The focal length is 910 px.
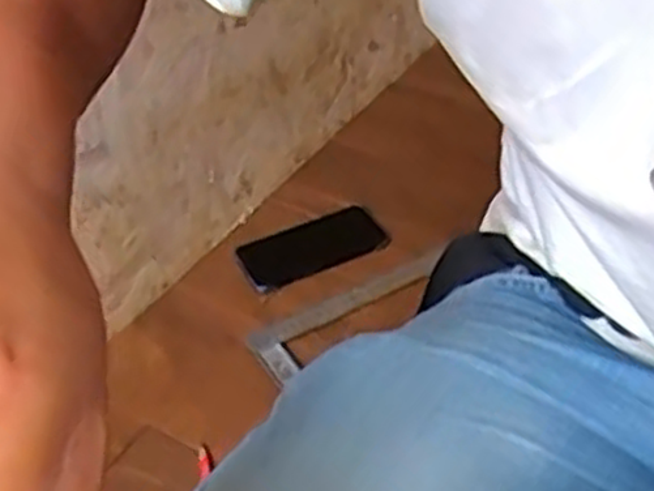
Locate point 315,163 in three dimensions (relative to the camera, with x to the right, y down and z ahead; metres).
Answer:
(-0.014, -0.099, 1.095)

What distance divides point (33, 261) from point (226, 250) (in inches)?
29.25

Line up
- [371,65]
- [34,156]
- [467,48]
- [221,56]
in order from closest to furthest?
[34,156] → [467,48] → [221,56] → [371,65]

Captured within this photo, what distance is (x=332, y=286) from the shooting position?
3.051 feet

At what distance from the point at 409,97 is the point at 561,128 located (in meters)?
0.868

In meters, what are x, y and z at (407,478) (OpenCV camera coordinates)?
(0.032, 0.091, 0.355)

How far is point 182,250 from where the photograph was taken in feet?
3.094

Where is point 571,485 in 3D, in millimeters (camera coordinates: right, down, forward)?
(108, 106, 398)

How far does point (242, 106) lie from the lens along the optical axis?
0.944 meters

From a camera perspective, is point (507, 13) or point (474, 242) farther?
point (474, 242)

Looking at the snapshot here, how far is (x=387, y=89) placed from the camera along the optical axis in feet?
3.854

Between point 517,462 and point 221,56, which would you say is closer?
point 517,462

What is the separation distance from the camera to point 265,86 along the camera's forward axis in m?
0.964

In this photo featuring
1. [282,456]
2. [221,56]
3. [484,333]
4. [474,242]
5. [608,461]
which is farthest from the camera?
[221,56]

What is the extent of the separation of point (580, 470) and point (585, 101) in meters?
0.184

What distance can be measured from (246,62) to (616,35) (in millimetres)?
688

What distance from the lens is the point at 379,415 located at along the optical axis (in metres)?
0.381

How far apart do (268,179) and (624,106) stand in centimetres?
76.4

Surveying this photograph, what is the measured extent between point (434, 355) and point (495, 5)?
18.4 cm

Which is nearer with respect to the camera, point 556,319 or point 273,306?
point 556,319

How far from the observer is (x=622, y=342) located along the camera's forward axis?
19.22 inches

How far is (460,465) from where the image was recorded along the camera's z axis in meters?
0.370

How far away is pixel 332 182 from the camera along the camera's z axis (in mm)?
1070
